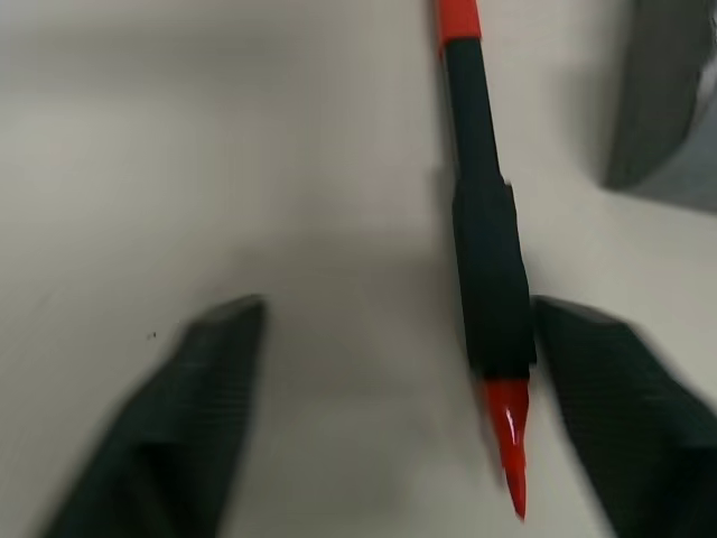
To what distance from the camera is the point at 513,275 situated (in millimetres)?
96

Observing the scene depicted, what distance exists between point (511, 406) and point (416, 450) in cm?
2.3

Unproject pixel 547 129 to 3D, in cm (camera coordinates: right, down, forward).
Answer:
(4.8, -3.6, 11.2)

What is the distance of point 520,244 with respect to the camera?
107 mm

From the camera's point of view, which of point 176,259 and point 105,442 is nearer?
point 105,442

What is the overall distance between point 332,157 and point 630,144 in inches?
2.86

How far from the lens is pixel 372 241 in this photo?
10.6 cm

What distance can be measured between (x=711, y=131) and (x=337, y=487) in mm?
102

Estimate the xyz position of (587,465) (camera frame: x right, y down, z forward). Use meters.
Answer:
(0.041, 0.035, 0.079)

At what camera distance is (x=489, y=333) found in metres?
0.094

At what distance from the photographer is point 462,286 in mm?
101

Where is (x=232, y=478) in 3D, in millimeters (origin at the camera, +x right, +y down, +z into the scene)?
(-23, 38, 80)

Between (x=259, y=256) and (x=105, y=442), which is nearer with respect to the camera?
(x=105, y=442)

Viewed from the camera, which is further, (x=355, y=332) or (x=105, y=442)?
(x=355, y=332)

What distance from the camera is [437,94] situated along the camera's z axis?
0.114 meters

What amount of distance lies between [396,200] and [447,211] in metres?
0.013

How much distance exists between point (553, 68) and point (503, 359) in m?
0.079

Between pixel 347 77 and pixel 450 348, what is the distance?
73mm

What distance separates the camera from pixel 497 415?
0.091 metres

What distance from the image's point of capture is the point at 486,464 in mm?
97

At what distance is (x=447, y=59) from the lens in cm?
10.9
